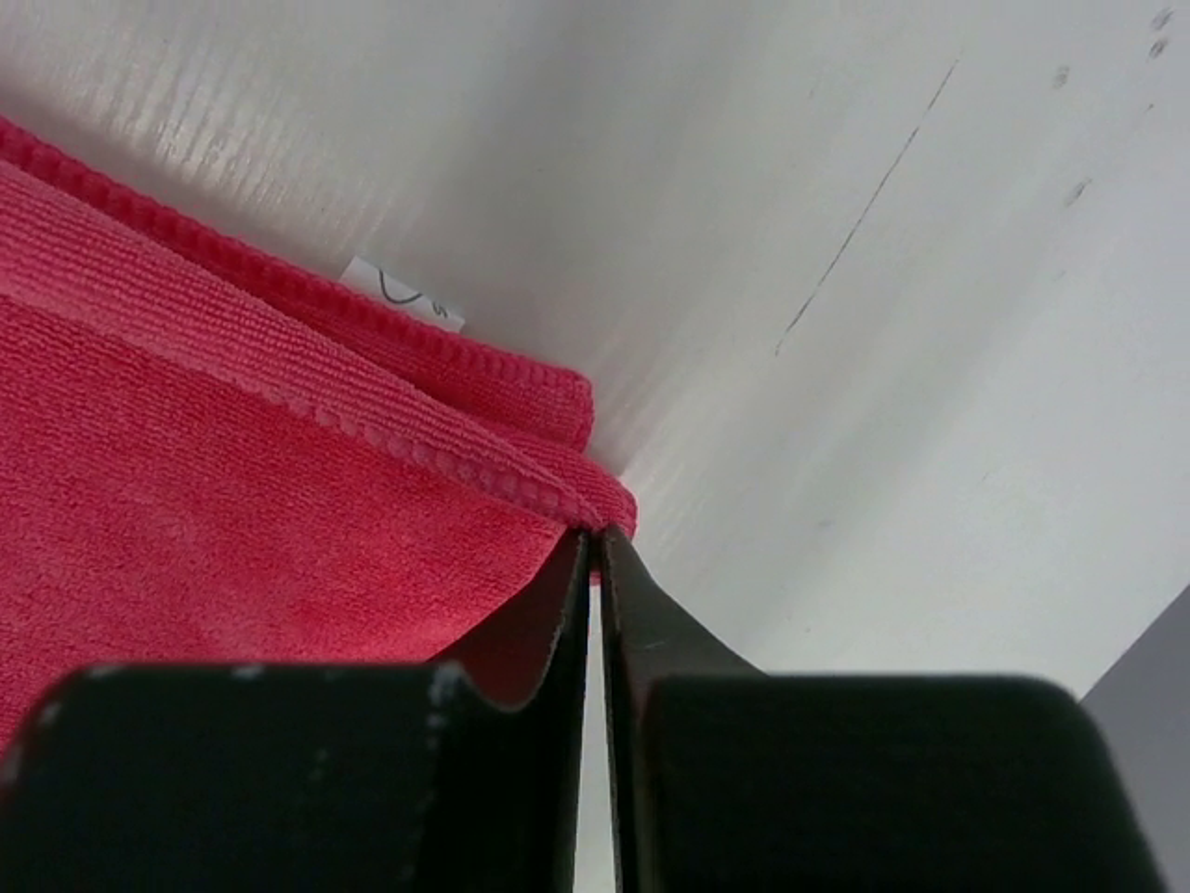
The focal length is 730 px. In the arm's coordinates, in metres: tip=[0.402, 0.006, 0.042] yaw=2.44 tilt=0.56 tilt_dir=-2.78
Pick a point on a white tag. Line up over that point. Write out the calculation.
White tag: pixel (361, 278)
Where the gripper would land: (574, 497)
Offset right in the picture ~ -0.039 m
Offset up in the picture ~ 0.048 m
Picture right, in the arm's axes = (cos(yaw), sin(yaw)) = (cos(2.44), sin(2.44)) = (-0.764, 0.645)
Picture up, in the arm's axes = (-sin(yaw), cos(yaw)) = (-0.645, -0.764)
Move = offset right * picture right + offset up * picture up = -0.039 * (-0.764, 0.645) + 0.048 * (-0.645, -0.764) = (-0.001, -0.062) m
New position = tip + move = (0.402, 0.006) + (-0.001, -0.062) = (0.401, -0.056) m
Distance to move = sqrt((-0.001)**2 + (-0.062)**2) = 0.062 m
Lined up before moving (within 0.02 m)? 0.062 >= 0.02, so no
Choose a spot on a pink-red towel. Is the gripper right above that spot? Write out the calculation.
Pink-red towel: pixel (257, 466)
Where the gripper would land: (574, 497)
Offset right in the picture ~ -0.065 m
Offset up in the picture ~ 0.010 m
Picture right, in the arm's axes = (cos(yaw), sin(yaw)) = (cos(2.44), sin(2.44)) = (-0.764, 0.645)
Picture up, in the arm's axes = (-sin(yaw), cos(yaw)) = (-0.645, -0.764)
Move = offset right * picture right + offset up * picture up = -0.065 * (-0.764, 0.645) + 0.010 * (-0.645, -0.764) = (0.043, -0.050) m
New position = tip + move = (0.402, 0.006) + (0.043, -0.050) = (0.445, -0.044) m
Distance to move = sqrt(0.043**2 + (-0.050)**2) = 0.066 m
Lined up (within 0.02 m)? 0.066 >= 0.02, so no
